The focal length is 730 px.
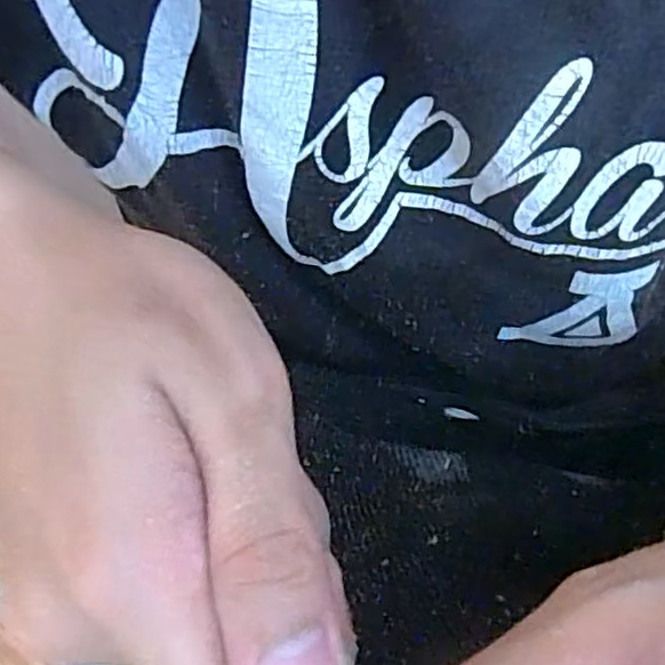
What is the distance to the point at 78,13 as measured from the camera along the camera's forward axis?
19.7 cm

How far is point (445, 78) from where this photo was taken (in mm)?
193

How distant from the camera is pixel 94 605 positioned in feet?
0.360

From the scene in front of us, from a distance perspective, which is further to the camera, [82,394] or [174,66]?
[174,66]

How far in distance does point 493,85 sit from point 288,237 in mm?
90

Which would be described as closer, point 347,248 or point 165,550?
point 165,550

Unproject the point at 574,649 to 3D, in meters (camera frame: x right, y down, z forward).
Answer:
(0.034, 0.045, 0.098)

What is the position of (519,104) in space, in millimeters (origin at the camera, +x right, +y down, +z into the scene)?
(47, -56, 190)

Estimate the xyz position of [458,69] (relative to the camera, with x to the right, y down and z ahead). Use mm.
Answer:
(31, -64, 189)

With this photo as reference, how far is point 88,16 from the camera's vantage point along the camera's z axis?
198 millimetres

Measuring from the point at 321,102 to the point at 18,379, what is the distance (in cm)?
11.9

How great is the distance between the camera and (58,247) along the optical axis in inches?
5.75

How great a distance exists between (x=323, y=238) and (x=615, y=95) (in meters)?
0.098

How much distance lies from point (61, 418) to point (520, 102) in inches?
5.33

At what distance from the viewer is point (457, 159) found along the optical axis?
0.708 feet

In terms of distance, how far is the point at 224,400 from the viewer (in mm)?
120

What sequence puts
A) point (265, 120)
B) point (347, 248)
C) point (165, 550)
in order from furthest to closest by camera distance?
1. point (347, 248)
2. point (265, 120)
3. point (165, 550)

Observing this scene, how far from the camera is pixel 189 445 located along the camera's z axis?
0.119 meters

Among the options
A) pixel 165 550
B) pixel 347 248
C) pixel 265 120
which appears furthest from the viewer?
pixel 347 248

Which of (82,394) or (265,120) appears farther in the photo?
(265,120)

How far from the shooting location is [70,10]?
0.196m

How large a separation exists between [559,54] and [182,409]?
5.07 inches

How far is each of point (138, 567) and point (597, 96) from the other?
155 mm
